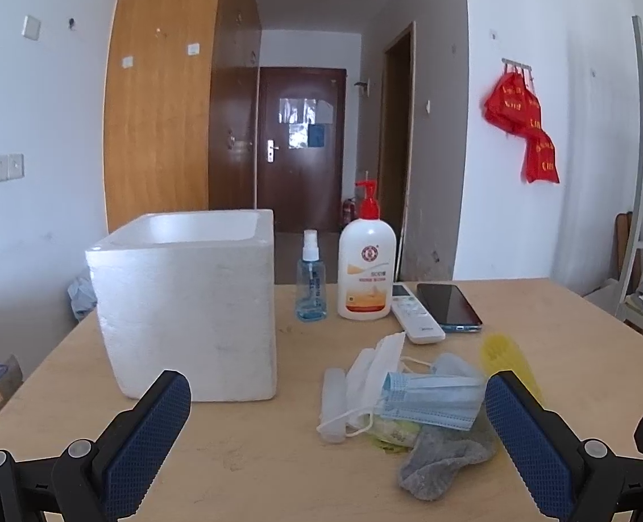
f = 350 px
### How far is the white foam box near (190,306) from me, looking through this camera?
The depth of the white foam box near (190,306) is 29 centimeters.

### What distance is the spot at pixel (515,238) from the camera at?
The distance from the camera to the spot at pixel (515,238) is 177 centimeters.

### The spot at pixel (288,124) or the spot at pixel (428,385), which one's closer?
In this photo, of the spot at pixel (428,385) and the spot at pixel (288,124), the one closer to the camera is the spot at pixel (428,385).

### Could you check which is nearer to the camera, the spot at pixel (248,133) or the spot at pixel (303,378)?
Measured from the camera, the closer of the spot at pixel (248,133) and the spot at pixel (303,378) is the spot at pixel (303,378).

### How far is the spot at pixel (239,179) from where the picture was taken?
Measured from the camera, the spot at pixel (239,179) is 279 centimeters away.

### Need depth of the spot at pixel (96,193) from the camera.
From the viewpoint of this photo, the spot at pixel (96,193) is 148 centimeters away.

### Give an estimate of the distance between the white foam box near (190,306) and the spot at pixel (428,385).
A straight line from the white foam box near (190,306) to the spot at pixel (428,385) would be 21 centimeters long.

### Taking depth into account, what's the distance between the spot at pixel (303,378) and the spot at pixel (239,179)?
distance from the spot at pixel (303,378) to the spot at pixel (239,179) is roughly 263 centimeters

